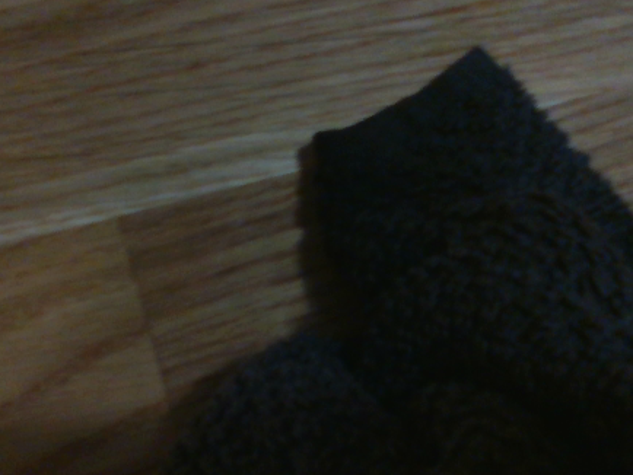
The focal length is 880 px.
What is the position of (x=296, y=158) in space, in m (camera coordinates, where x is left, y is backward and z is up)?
(0.004, -0.176, 0.016)

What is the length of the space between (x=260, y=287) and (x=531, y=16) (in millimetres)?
78

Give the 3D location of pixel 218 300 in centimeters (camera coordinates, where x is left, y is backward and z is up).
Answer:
(1.9, -17.1, -1.2)

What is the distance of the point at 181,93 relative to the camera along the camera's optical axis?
0.177 metres

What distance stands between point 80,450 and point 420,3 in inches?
4.38

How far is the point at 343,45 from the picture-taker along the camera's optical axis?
181 millimetres

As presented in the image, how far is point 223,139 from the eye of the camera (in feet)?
0.578

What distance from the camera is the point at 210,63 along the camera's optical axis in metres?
0.179

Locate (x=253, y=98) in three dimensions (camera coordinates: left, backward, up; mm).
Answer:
(13, -178, 28)

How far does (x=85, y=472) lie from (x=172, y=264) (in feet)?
0.140

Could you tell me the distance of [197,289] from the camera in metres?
0.171

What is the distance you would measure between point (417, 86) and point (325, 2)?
2.6 cm

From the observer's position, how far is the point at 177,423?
0.166 meters

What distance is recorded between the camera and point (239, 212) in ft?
0.570

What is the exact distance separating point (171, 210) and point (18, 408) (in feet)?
0.157

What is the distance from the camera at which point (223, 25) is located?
18.0 cm

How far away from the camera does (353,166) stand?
169 millimetres
